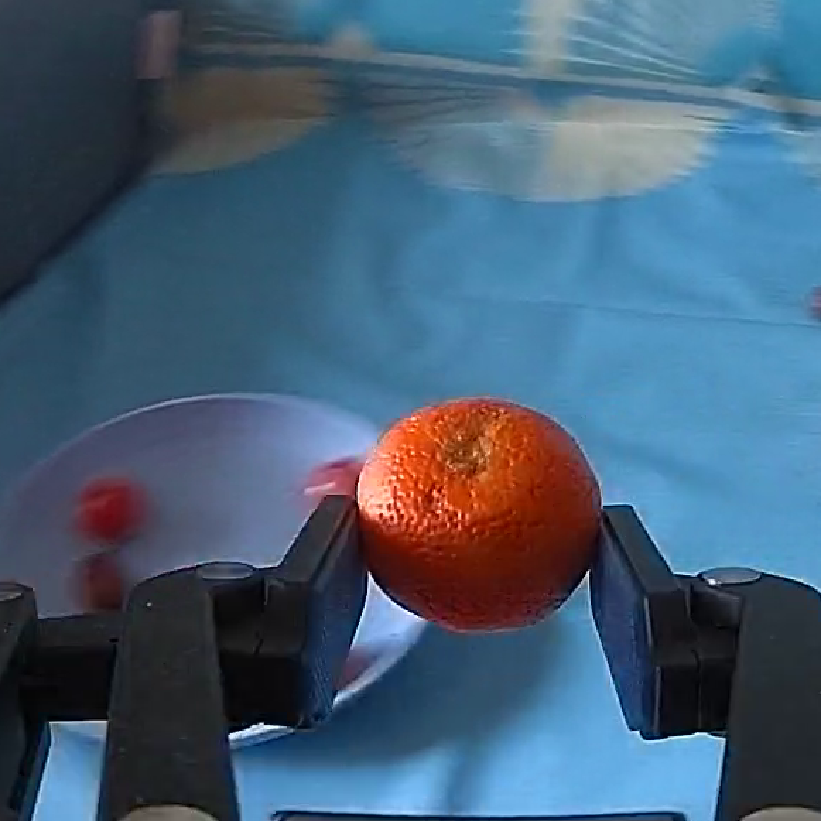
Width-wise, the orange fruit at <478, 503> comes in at 3.1 cm.
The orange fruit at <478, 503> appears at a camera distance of 13.1 cm.
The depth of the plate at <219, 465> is 48.0 cm.
